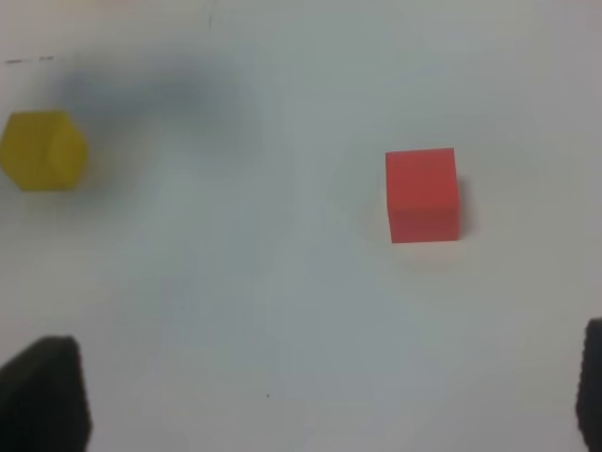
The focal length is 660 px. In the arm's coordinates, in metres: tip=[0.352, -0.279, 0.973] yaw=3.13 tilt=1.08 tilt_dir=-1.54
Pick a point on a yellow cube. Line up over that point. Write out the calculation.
Yellow cube: at (42, 150)
Going straight down, the gripper lands: below the picture
Gap right in the picture ≈ -0.170 m
Gap up in the picture ≈ 0.219 m
Picture right, in the arm's axes = (cos(yaw), sin(yaw)) = (cos(3.13), sin(3.13)) = (-1.000, 0.012)
Picture up, in the arm's axes = (-sin(yaw), cos(yaw)) = (-0.012, -1.000)
Move = gap right × picture right + gap up × picture up = -0.170 × (-1.000, 0.012) + 0.219 × (-0.012, -1.000) = (0.167, -0.221) m
New position = tip + move = (0.352, -0.279) + (0.167, -0.221) = (0.519, -0.500) m
Distance to move = √(0.167² + (-0.221)²) = 0.277 m
Lined up already (within 0.02 m)? 0.277 ≥ 0.02, so no
